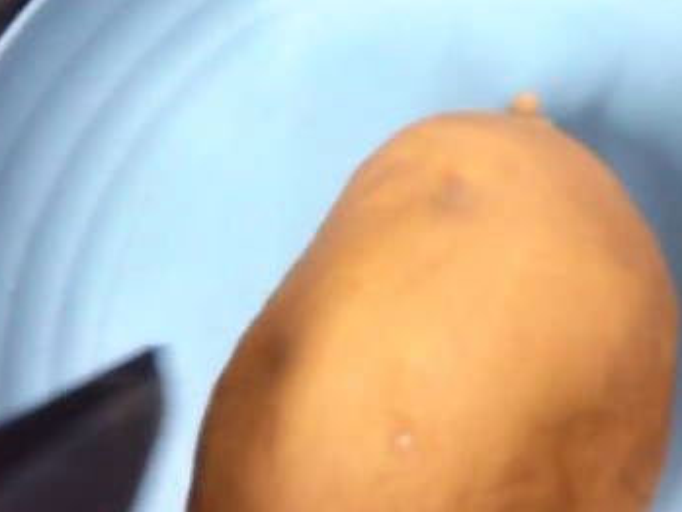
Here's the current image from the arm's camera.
Find: distance between gripper tips and the orange-brown potato at pixel (434, 425). Use inches. Format: JSON
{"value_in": 1.3}
